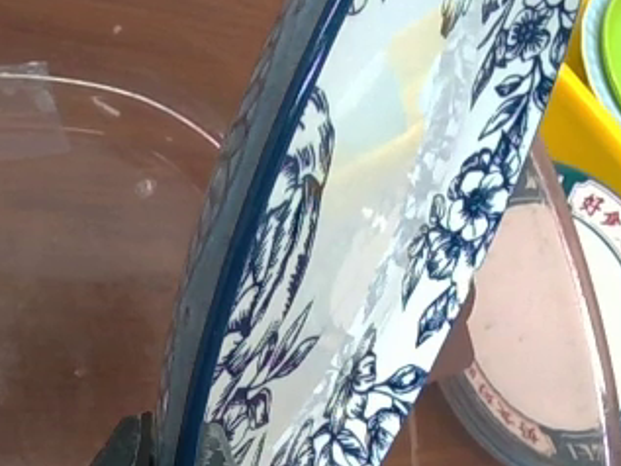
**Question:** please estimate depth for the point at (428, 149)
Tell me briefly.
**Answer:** Approximately 9.4in.

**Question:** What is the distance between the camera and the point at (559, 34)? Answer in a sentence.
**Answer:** The depth is 10.1in.

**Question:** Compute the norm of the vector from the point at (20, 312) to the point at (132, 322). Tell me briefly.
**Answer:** About 2.3in, straight-line.

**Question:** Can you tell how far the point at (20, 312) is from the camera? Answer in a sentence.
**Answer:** Its depth is about 14.3in.

